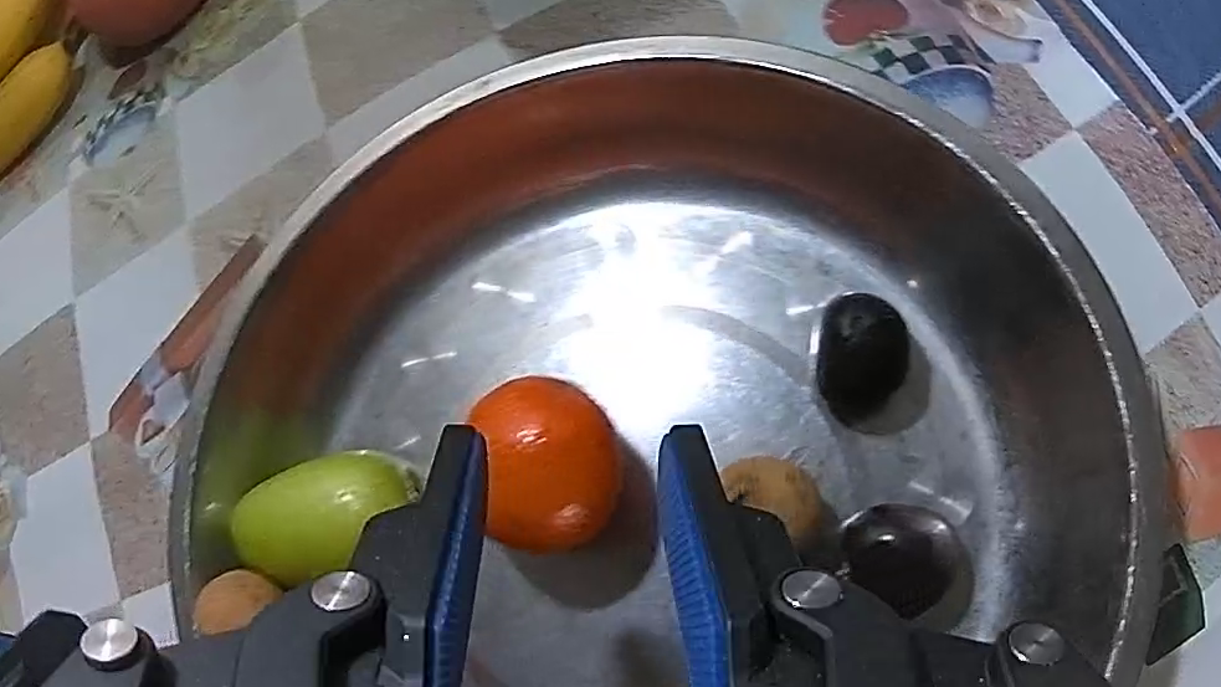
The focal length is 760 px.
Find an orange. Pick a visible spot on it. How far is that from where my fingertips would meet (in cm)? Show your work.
Where the fingertips would meet: pixel (571, 463), depth ≈ 12.9 cm
Orange: pixel (552, 444), depth ≈ 15.5 cm
Ahead = object depth − fingertip depth = 15.5 − 12.9 = 2.6 cm
Right of the fingertips ≈ -0.4 cm
Down from the fingertips ≈ 0.3 cm
Distance = √(ahead² + right² + down²) = √(2.6² + (-0.4)² + 0.3²) = 2.6 cm
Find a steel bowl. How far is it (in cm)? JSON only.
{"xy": [641, 220], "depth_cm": 20.6}
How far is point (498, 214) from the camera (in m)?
0.214
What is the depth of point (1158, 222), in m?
0.161
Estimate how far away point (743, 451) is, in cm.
17.8
